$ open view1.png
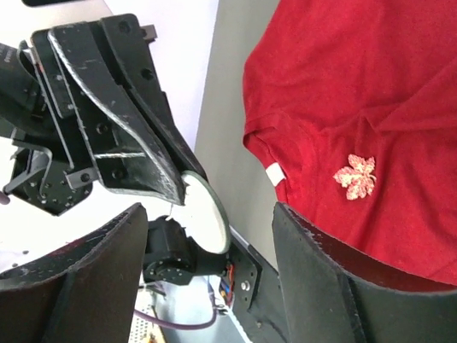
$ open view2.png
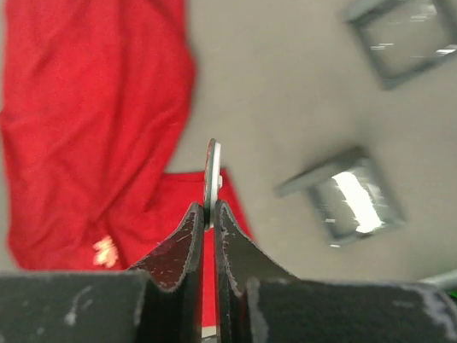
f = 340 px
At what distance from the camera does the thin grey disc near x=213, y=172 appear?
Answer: It's about 13.7 cm away.
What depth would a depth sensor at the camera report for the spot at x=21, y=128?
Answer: About 57.4 cm.
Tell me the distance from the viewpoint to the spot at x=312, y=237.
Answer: It's 34.9 cm away.
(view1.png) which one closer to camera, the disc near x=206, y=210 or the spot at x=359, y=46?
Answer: The disc near x=206, y=210 is nearer.
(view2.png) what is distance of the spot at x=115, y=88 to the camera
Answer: It's roughly 44.9 cm from the lens.
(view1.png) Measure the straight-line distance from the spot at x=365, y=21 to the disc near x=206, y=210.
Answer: Roughly 27.0 cm in a straight line.
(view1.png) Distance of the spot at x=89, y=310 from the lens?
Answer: Estimated at 7.6 cm.
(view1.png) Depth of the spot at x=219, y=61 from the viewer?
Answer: About 63.7 cm.
